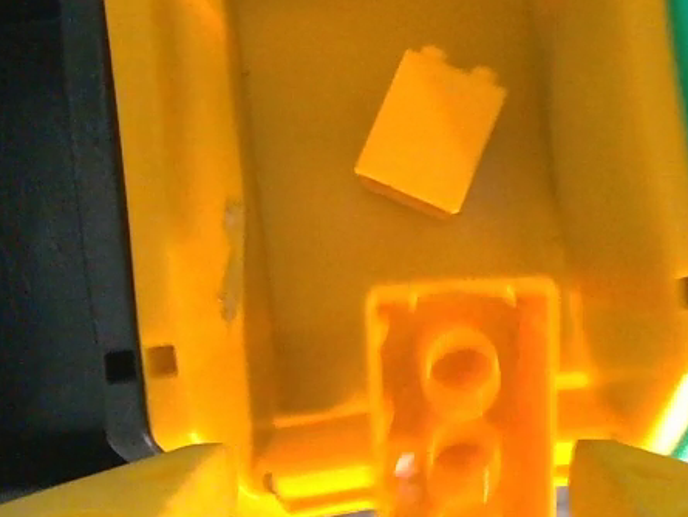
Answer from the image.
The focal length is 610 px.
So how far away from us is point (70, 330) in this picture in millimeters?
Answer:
215
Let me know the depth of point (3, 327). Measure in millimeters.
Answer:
218
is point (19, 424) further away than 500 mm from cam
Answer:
no
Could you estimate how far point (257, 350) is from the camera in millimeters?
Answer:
183
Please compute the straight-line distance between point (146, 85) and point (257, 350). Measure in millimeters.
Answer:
83
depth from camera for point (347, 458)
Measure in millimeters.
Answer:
163
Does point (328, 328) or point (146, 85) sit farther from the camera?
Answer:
point (328, 328)
